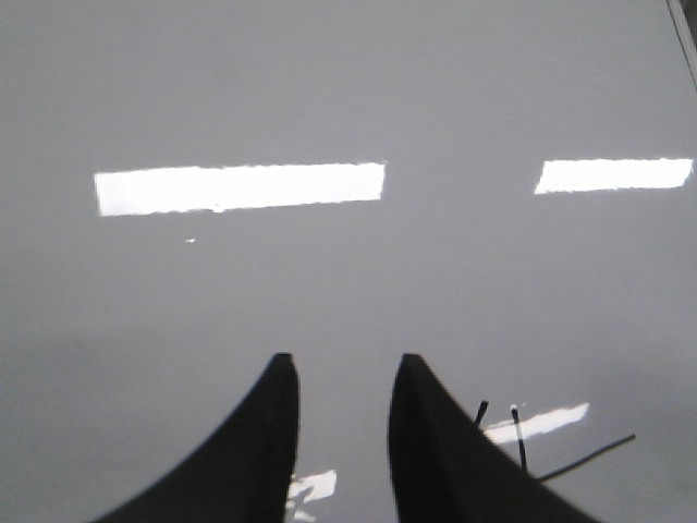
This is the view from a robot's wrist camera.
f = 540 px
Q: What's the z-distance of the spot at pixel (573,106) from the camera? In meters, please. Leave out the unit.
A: 0.445
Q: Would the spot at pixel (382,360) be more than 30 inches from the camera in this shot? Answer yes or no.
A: No.
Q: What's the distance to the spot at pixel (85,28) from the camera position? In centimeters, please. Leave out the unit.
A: 29.8
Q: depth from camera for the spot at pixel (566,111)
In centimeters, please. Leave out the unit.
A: 44.1
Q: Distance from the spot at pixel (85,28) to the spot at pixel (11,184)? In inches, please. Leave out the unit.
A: 3.8
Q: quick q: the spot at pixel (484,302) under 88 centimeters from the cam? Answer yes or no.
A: Yes.
